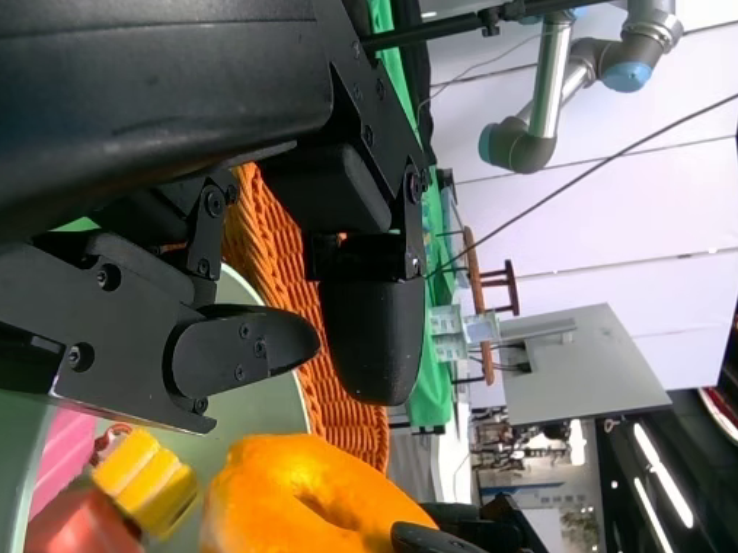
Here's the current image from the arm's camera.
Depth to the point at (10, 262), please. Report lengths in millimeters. 72 mm
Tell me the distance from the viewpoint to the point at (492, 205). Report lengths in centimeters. 205.5 cm
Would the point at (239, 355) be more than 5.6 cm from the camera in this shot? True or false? true
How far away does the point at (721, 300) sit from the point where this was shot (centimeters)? 205.7 cm
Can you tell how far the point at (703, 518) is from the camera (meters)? 5.079 m
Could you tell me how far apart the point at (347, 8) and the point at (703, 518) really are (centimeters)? 579.6 cm
